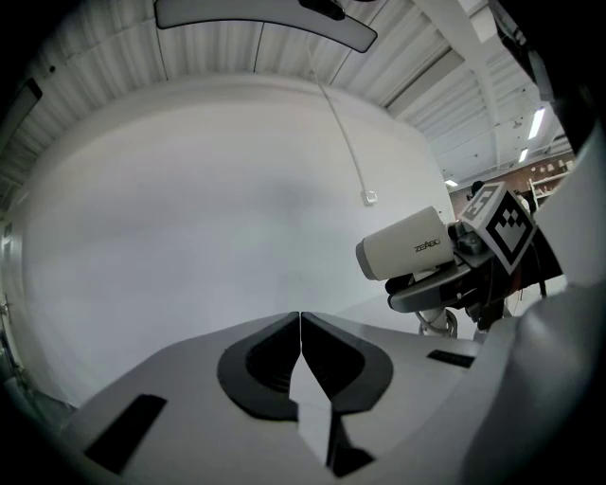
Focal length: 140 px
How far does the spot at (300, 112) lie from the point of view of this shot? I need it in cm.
About 68.7 centimeters
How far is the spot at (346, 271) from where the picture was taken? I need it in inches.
About 24.9 inches
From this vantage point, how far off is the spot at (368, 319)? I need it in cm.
About 63.9 centimeters
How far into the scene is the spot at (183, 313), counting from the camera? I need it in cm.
About 40.2 centimeters
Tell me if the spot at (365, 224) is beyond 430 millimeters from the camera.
Yep
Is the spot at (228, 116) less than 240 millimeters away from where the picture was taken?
Nope
